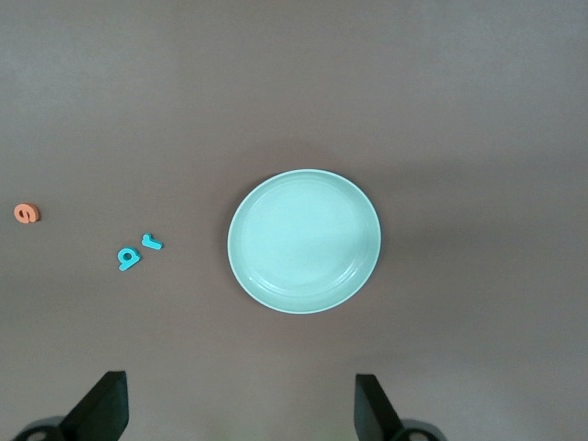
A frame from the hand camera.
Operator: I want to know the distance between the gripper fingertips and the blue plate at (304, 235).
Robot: The blue plate at (304, 235) sits 36.5 centimeters from the gripper's fingertips.
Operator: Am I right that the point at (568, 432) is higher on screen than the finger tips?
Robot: No.
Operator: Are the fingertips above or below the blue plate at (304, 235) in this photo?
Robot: The fingertips appear below the blue plate at (304, 235) in the photo.
